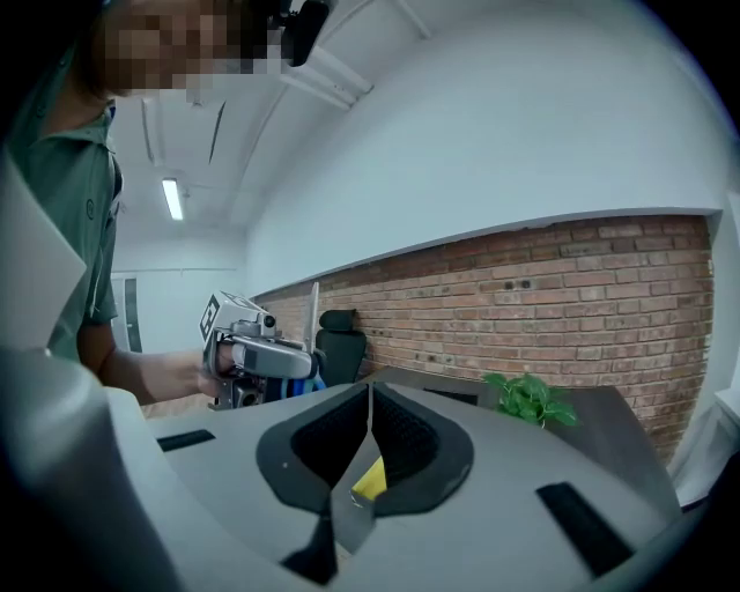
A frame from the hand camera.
### need distance pixel <268, 238> to pixel <423, 320>
Measure in centimetres.
232.5 centimetres

### Find the distance between pixel <423, 320> and the camera. Measure in centimetres.
87.0 centimetres

### Compute the depth of pixel <437, 193> in camera coordinates. Measure in centimetres.
64.7 centimetres

### Check which of pixel <217, 382> and pixel <268, 304> is farther from the camera.
pixel <268, 304>

### what depth is pixel <269, 334> at
Measure in centimetres.
21.9 centimetres

### What is the direct line distance between pixel <437, 193> and pixel <269, 334>? Measure in centimetres.
76.8 centimetres

### Compare the depth of pixel <268, 238> and pixel <338, 341>. Which is farther?
pixel <268, 238>

### how far is it pixel <217, 382> to pixel <338, 341>
Measure in centimetres.
102.9 centimetres

